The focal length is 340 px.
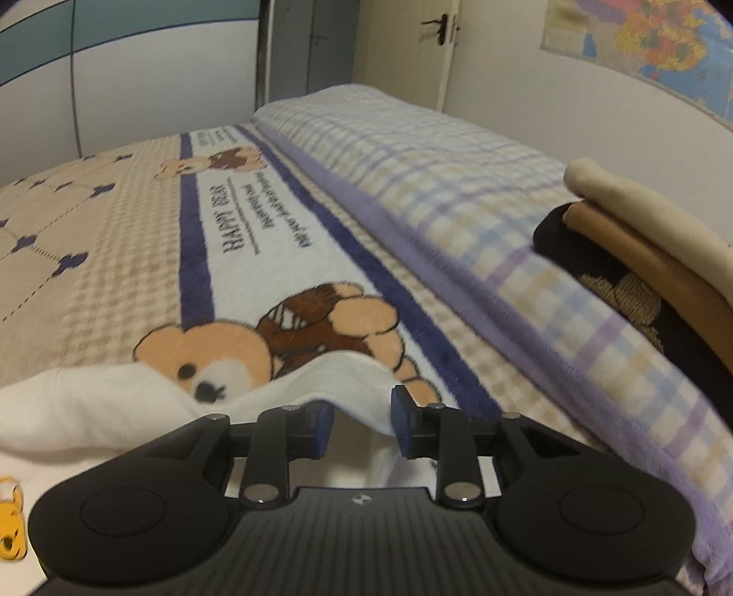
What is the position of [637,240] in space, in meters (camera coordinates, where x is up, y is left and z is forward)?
(0.051, -0.201, 0.183)

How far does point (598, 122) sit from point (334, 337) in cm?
137.8

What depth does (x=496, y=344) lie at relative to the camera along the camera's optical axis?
27.7cm

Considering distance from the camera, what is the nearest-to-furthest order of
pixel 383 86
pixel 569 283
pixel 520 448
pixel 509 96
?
1. pixel 520 448
2. pixel 569 283
3. pixel 509 96
4. pixel 383 86

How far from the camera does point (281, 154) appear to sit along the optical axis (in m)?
0.69

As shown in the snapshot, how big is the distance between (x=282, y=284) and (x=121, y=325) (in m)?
0.17

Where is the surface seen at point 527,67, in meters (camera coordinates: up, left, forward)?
(1.080, -0.739, 1.093)

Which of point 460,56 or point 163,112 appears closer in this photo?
point 163,112

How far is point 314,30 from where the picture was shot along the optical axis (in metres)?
2.48

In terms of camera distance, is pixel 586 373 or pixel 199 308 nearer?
pixel 586 373

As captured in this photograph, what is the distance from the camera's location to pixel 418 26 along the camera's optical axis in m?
1.36

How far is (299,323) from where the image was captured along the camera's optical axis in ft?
0.93

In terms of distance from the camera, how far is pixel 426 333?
0.945 feet

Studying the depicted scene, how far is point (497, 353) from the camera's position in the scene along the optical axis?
276 millimetres

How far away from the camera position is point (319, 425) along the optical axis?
0.311ft

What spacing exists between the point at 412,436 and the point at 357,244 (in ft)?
1.09

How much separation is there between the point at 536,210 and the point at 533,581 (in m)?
0.38
